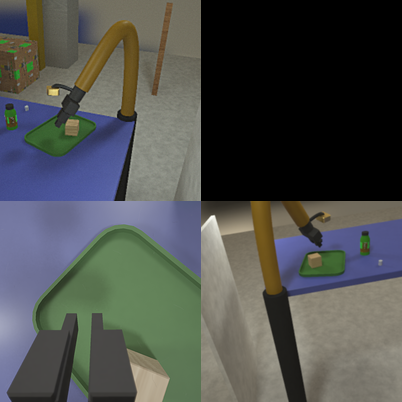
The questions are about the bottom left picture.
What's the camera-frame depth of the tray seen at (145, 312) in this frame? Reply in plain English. The tray seen at (145, 312) appears at a camera distance of 169 mm.
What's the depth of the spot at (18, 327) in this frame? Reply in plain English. The spot at (18, 327) appears at a camera distance of 201 mm.
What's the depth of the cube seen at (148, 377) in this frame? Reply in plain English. The cube seen at (148, 377) appears at a camera distance of 121 mm.
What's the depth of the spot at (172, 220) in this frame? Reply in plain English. The spot at (172, 220) appears at a camera distance of 175 mm.
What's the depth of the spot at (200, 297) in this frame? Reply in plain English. The spot at (200, 297) appears at a camera distance of 160 mm.
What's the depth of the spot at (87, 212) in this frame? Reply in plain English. The spot at (87, 212) appears at a camera distance of 196 mm.
